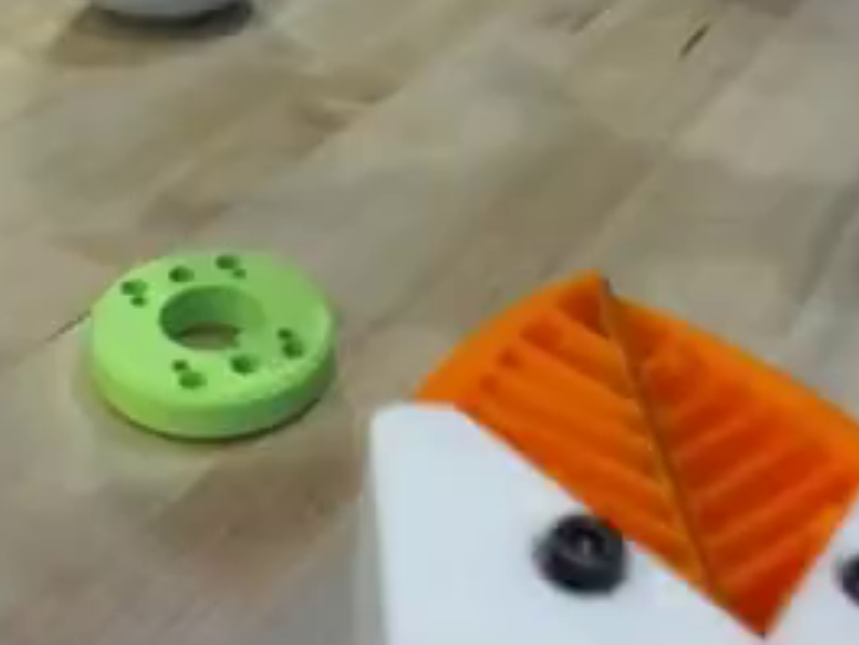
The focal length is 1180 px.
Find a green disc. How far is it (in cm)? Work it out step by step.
Pixel: (212, 332)
Endpoints: (89, 345), (332, 345)
Size in pixels = 332 − 89 = 243 px
True size ≈ 8.6 cm
Distance = focal length × true size ÷ size in pixels = 1180 × 8.6 ÷ 243 = 41.8 cm
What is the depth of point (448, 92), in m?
0.619
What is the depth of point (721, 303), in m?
0.476
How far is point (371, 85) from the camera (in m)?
0.621
